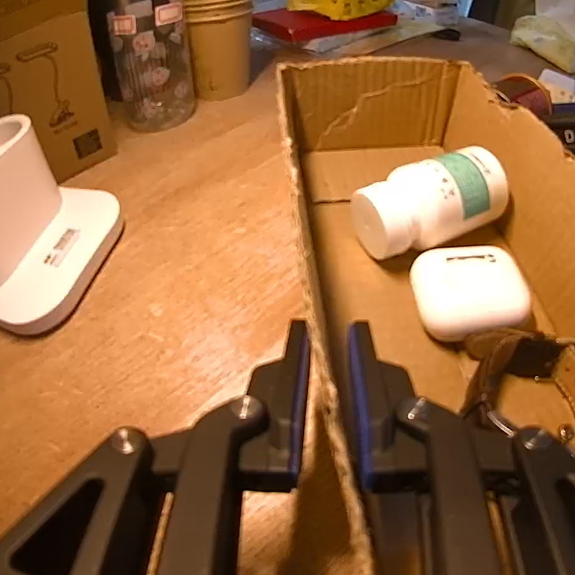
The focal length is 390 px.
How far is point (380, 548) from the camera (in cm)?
9.9
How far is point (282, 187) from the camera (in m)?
0.241
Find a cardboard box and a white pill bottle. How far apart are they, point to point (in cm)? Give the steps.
Cardboard box: at (23, 54), depth ≈ 17.2 cm
White pill bottle: at (427, 203), depth ≈ 16.9 cm
Difference across the image ≈ 26.1 cm
Depth difference = 17.2 - 16.9 = 0.3 cm
Total distance = √(difference across the image² + depth difference²) = √(26.1² + 0.3²) = 26.1 cm
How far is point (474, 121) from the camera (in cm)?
22.5
